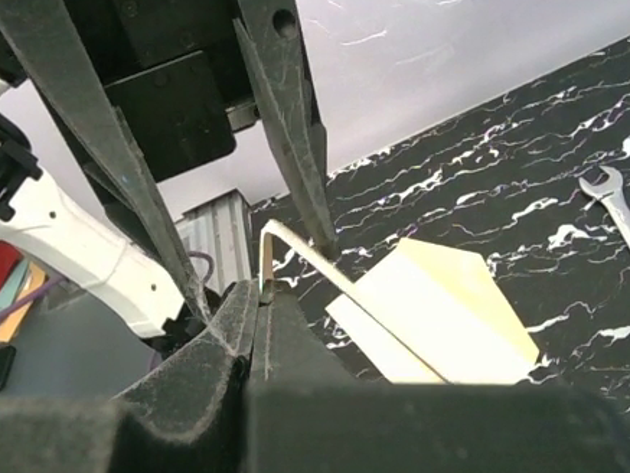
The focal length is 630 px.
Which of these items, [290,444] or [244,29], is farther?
[244,29]

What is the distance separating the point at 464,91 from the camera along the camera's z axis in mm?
873

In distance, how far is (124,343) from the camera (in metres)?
0.854

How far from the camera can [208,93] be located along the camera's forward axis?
0.234 meters

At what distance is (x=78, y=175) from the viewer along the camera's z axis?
0.877 m

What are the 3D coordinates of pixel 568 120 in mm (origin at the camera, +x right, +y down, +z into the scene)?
(310, -143, 771)

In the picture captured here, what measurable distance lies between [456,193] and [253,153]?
11.91 inches

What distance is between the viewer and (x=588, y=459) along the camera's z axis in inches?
1.26

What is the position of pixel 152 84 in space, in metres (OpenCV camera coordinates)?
(-0.059, -0.055, 0.222)

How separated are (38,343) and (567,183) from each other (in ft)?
2.522

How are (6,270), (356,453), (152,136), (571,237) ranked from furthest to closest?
(6,270) > (571,237) > (152,136) > (356,453)

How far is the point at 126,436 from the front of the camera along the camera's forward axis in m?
0.038

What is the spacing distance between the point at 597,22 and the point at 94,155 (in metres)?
0.832

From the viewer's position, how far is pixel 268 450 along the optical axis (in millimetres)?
31

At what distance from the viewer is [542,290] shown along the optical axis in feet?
2.114

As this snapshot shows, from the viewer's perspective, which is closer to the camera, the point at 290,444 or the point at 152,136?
the point at 290,444

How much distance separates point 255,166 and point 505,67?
37.9 cm

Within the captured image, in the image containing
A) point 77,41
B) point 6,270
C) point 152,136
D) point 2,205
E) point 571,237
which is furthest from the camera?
point 6,270

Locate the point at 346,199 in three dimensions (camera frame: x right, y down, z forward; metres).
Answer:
(0.042, -0.050, 0.847)

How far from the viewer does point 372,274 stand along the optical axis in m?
0.746

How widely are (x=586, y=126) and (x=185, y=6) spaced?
0.660 m

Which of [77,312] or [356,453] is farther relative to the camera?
[77,312]

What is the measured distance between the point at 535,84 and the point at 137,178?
29.44 inches
